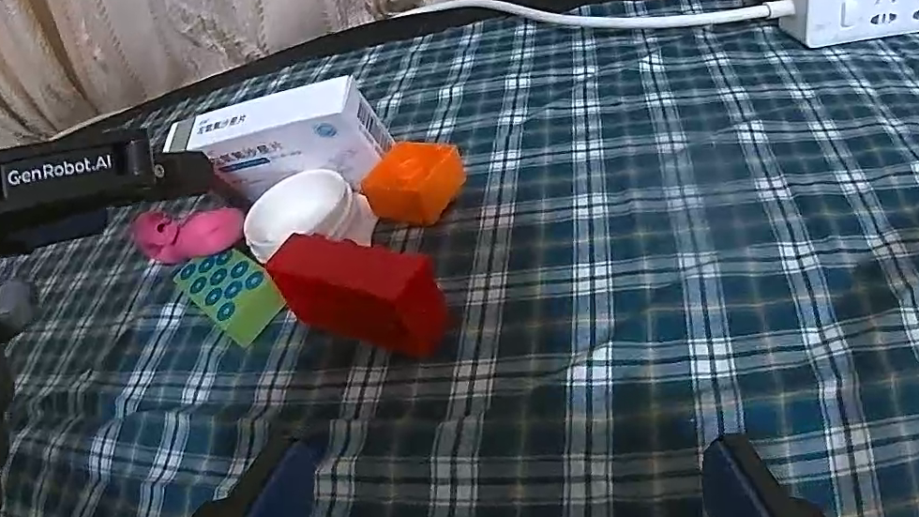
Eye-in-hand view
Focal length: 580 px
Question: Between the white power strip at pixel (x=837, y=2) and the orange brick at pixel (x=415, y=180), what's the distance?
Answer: 264mm

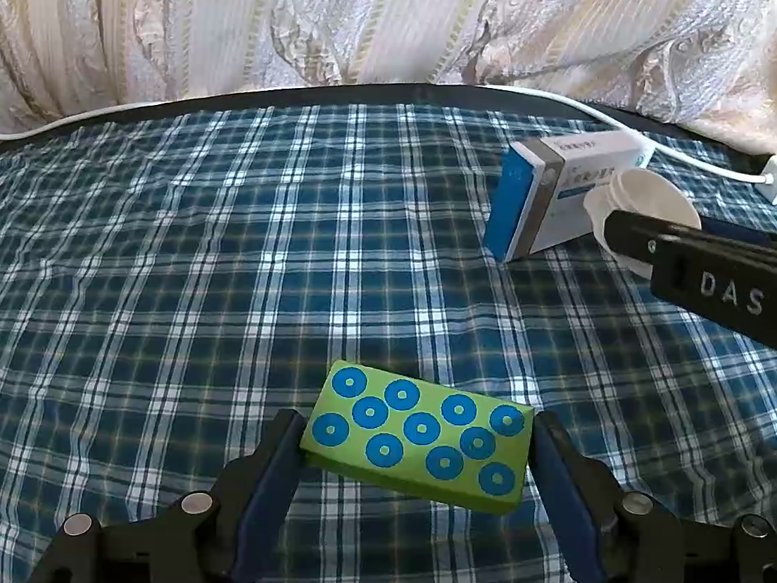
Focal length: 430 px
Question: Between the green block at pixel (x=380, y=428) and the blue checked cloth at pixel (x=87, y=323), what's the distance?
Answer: 172mm

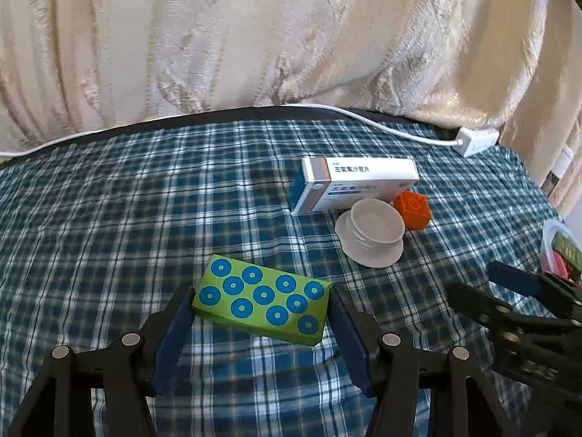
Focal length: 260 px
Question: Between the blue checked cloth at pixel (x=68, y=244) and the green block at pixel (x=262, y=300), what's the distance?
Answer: 208mm

